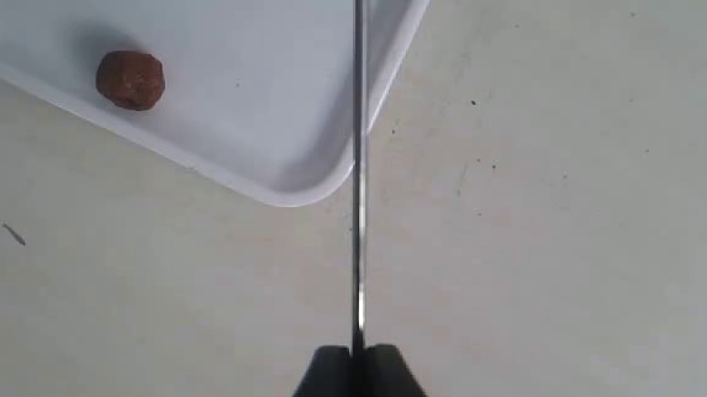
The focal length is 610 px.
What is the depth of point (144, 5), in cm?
25.7
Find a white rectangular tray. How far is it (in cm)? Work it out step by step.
Location: (247, 27)
Endpoints: (1, 78), (351, 78)
Span in the image = 351 - 1 = 350 px
True span ≈ 15.3 cm
Depth = focal length · true span / span in the image = 610 · 15.3 / 350 = 26.7 cm
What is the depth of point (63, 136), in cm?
27.4
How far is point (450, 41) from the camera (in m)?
0.242
